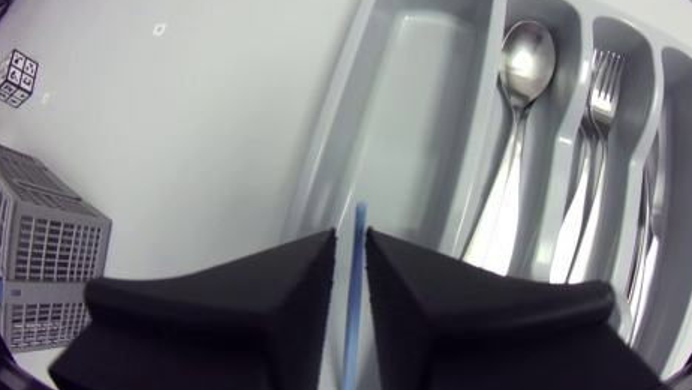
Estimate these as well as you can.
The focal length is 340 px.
Question: Estimate, in the real 3D scene, the distance from the grey drawer tray at column 399, row 60 to the spot at column 295, row 149.
Answer: Approximately 103mm

Question: dist the spoon at column 523, row 53 to the spot at column 345, row 131?
Answer: Approximately 137mm

Question: Compared to the spoon at column 523, row 53, how much farther from the lens is the grey drawer tray at column 399, row 60?
Answer: Approximately 42mm

Question: Compute the depth of the spot at column 345, row 131 in camera coordinates.
Answer: Approximately 211mm

Question: In this picture, how far from the camera is the spot at column 471, row 236?
Answer: Approximately 211mm

Question: Depth estimate for the spot at column 295, row 149, please.
Answer: Approximately 247mm

